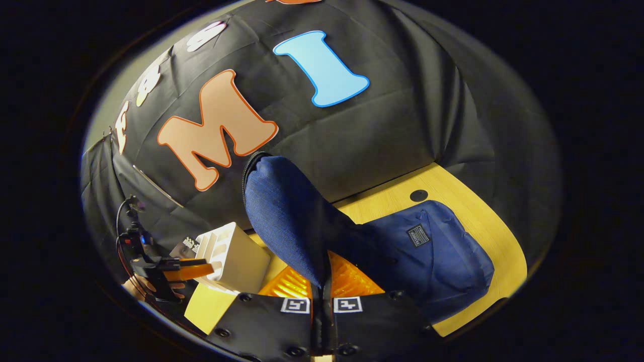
depth reading for the point at (209, 213): 0.557 m
the point at (388, 184)-to-point at (208, 227) depth gap: 0.133 m
the point at (385, 200) or the point at (305, 124) nearer camera: the point at (305, 124)
camera depth of the point at (313, 108): 0.360 m
distance from camera to the point at (443, 142): 0.408 m
